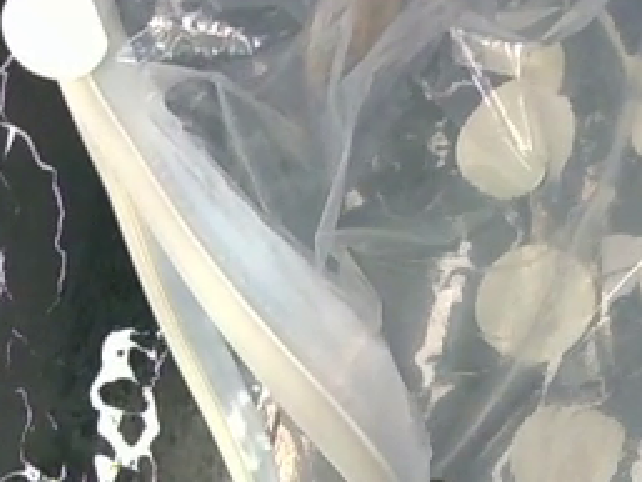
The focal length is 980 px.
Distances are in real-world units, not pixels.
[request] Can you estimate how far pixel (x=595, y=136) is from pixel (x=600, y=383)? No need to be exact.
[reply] 7 cm
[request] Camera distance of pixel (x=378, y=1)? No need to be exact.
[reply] 30 cm
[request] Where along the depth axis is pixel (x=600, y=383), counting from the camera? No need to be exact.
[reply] 27 cm
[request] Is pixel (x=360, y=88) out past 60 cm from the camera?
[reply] no
